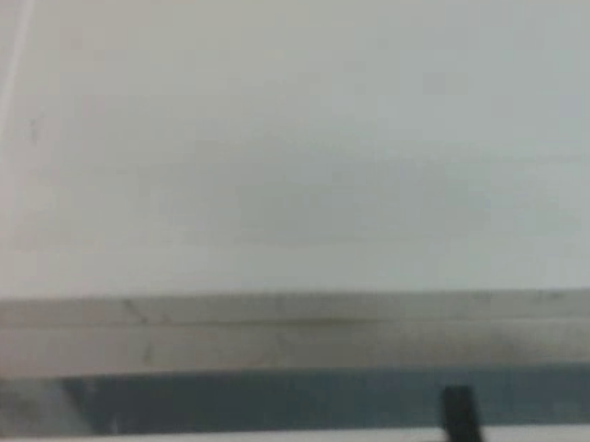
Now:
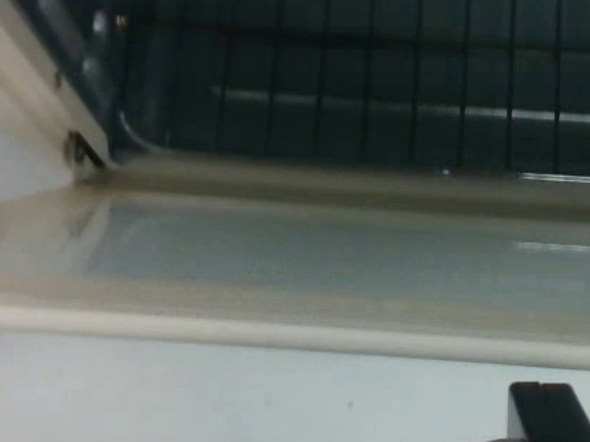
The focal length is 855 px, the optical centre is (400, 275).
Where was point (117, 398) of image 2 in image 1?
out of view
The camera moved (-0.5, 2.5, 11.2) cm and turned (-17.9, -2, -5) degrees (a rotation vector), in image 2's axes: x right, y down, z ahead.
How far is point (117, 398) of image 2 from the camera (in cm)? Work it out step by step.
Same point in image 1: out of view, so can't triangulate
Estimated depth ≈ 41.2 cm
